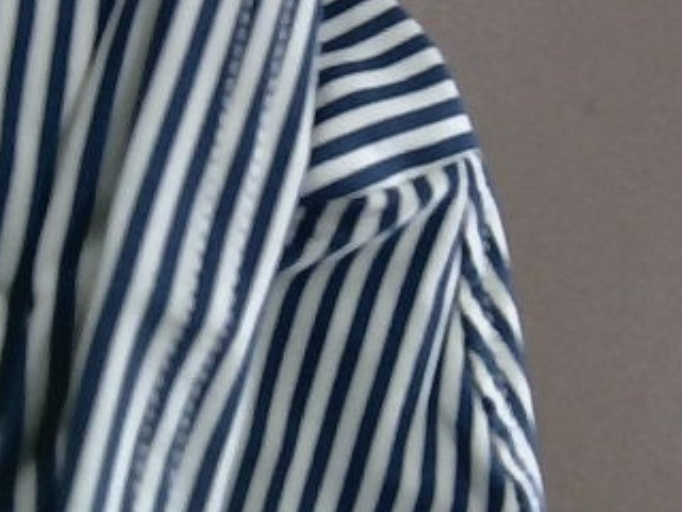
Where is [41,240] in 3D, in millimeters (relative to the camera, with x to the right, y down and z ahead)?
(-45, -2, 143)

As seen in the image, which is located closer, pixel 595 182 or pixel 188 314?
pixel 188 314

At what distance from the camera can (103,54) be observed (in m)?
0.148

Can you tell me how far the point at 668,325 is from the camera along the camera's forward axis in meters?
0.201

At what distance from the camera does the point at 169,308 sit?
14.2cm

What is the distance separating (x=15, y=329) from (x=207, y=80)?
0.155 feet

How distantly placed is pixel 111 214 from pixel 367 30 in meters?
0.058

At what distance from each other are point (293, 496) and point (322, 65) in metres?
0.070

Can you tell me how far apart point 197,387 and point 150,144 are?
0.120ft

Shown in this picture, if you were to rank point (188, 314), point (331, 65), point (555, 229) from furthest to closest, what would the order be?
1. point (555, 229)
2. point (331, 65)
3. point (188, 314)

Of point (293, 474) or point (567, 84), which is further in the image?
point (567, 84)

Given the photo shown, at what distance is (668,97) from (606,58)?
1.6cm

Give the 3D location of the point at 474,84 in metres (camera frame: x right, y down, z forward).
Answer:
(0.025, -0.032, 0.188)

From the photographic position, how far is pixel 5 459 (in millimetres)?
138

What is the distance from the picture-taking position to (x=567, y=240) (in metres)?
0.193

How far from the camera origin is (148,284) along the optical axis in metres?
0.142

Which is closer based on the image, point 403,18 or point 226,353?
point 226,353

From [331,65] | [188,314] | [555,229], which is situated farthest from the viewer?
[555,229]

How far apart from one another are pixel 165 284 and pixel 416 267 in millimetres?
43

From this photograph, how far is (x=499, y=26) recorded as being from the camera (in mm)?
192

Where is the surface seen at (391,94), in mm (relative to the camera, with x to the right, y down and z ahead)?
(8, -27, 168)

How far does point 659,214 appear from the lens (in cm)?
20.3

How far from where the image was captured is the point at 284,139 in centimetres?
15.1
